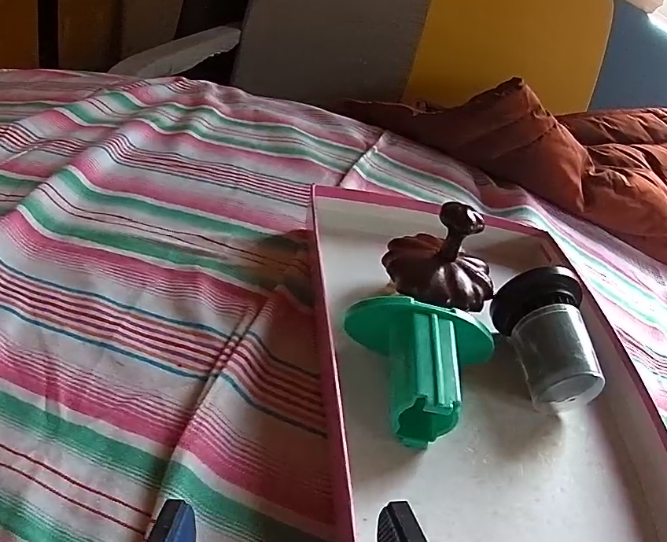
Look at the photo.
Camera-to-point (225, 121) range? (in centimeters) Approx. 46.1 centimeters
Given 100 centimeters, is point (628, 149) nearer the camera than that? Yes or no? Yes
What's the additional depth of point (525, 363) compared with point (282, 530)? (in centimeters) Approx. 7.9 centimeters
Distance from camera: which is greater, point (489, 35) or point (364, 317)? Point (489, 35)
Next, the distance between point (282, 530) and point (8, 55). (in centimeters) Approx. 116.9 centimeters
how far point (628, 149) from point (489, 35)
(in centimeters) Approx. 43.5 centimeters
